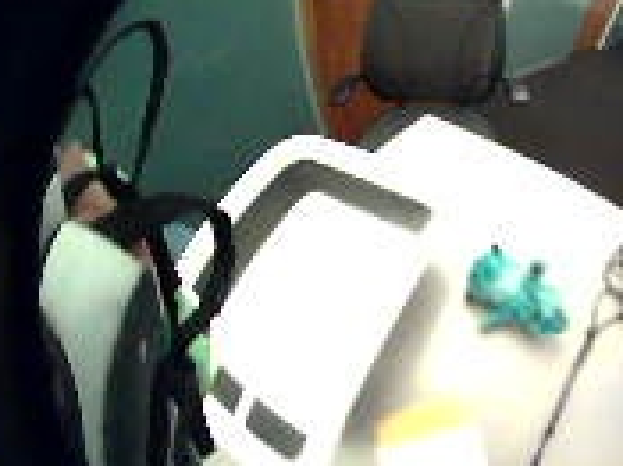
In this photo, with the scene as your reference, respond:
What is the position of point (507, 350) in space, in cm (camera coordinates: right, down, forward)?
(21.9, 14.6, 27.4)

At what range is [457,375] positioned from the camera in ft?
0.957

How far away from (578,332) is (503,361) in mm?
109

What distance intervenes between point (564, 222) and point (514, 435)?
318 mm

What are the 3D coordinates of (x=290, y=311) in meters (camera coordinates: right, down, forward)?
(-0.032, 0.093, 0.374)

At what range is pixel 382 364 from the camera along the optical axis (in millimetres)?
345

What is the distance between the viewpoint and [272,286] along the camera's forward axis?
399 mm

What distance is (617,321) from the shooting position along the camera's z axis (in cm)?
20.5

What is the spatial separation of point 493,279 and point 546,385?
0.504 feet

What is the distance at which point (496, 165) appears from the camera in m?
0.414

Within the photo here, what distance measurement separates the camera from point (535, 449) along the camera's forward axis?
0.669 ft

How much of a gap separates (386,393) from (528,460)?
7.67 inches

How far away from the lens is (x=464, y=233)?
1.234 feet

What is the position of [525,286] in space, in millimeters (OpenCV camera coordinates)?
(226, 60, 253)

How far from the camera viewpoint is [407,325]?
1.154 ft

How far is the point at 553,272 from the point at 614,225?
148 mm

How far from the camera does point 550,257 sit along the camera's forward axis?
0.292 m
